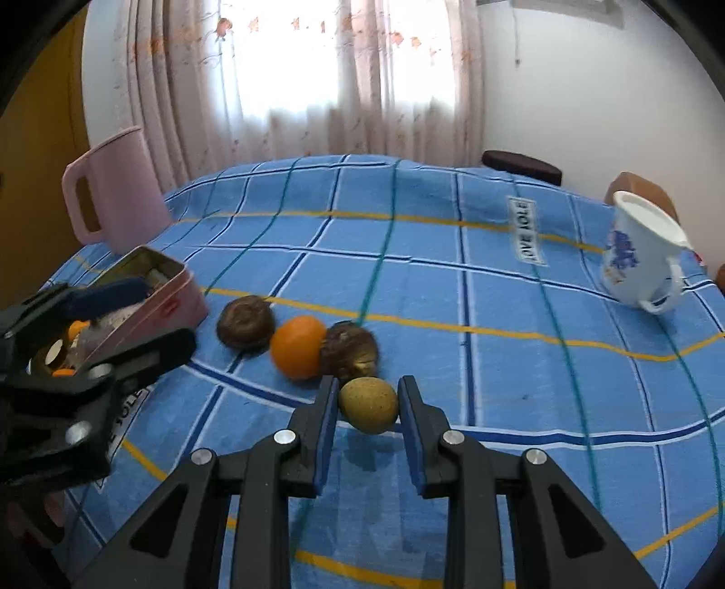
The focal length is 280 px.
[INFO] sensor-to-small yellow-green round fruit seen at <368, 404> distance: 4.3 inches
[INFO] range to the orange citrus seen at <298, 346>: 5.9 inches
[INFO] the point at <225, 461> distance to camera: 2.7 inches
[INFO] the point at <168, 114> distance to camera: 23.9 inches
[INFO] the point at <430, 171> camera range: 11.8 inches
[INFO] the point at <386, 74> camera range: 42.6 inches
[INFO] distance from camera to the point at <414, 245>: 10.5 inches
